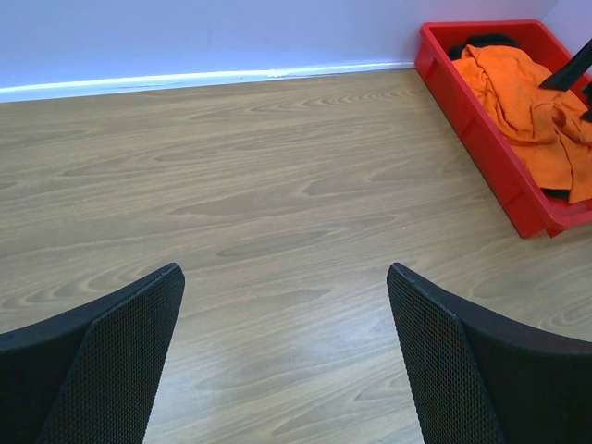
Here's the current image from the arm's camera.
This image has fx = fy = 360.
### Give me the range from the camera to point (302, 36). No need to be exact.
~612 millimetres

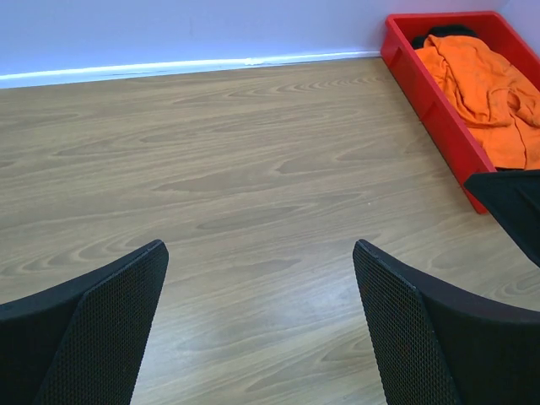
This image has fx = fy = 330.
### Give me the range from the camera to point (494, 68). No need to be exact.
~629 millimetres

